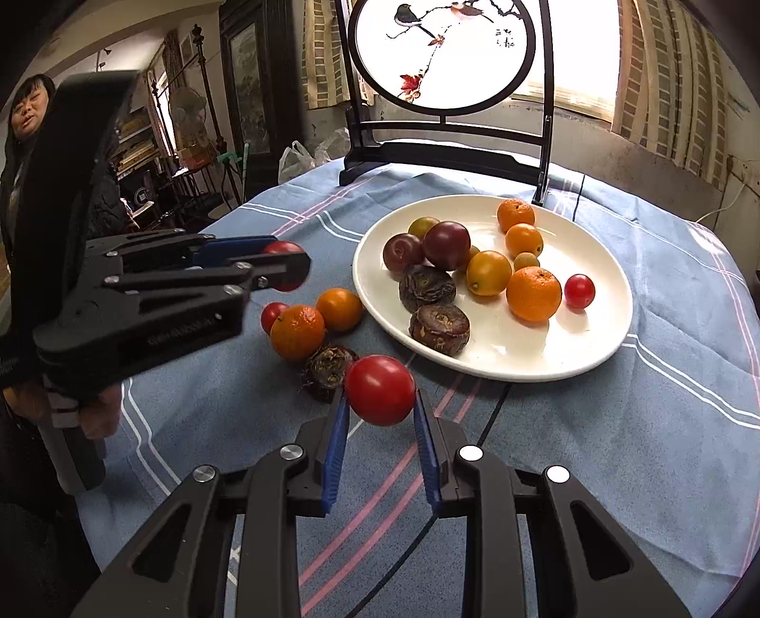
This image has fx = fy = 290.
**Which horizontal direction in the camera image points from the small red tomato near (579, 288) toward the dark purple fruit near (447, 241): right or left?**
Left

**Which side of the frame, right or left, would you cut away to lose the small red tomato near (579, 288) while keeping the dark purple fruit near (447, 241)?**
Right

